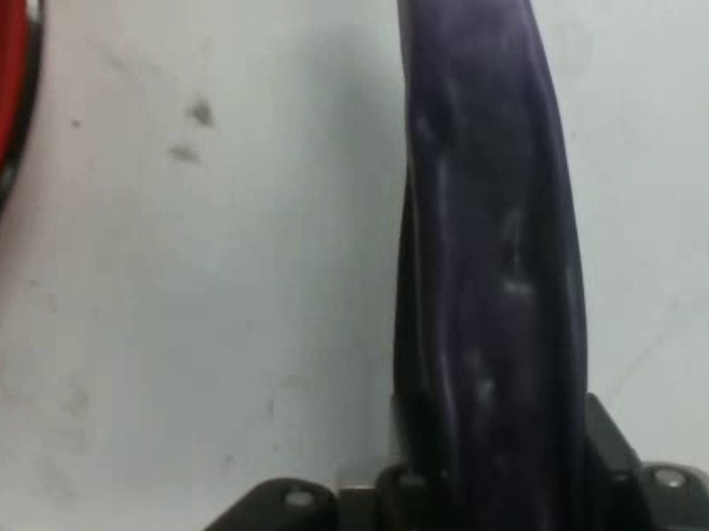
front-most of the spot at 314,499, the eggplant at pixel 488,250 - the spot at 314,499
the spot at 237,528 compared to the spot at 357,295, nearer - the spot at 237,528
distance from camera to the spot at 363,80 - 265 millimetres
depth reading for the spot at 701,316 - 258 millimetres
